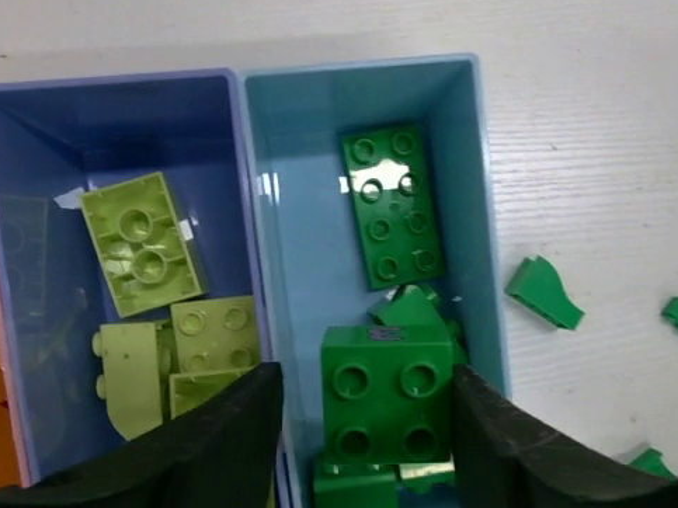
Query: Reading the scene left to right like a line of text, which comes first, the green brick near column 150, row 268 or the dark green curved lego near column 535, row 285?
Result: the green brick
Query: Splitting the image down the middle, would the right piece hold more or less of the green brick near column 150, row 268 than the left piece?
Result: less
